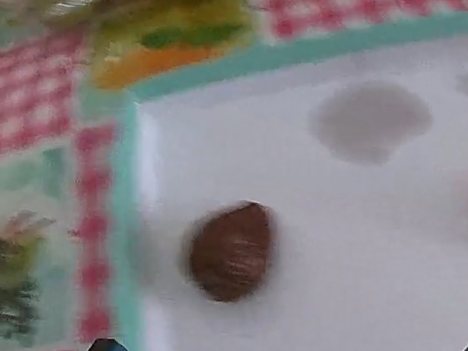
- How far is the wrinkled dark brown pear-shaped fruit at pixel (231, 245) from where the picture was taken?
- About 19.1 cm
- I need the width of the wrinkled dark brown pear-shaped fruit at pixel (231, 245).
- About 3.6 cm
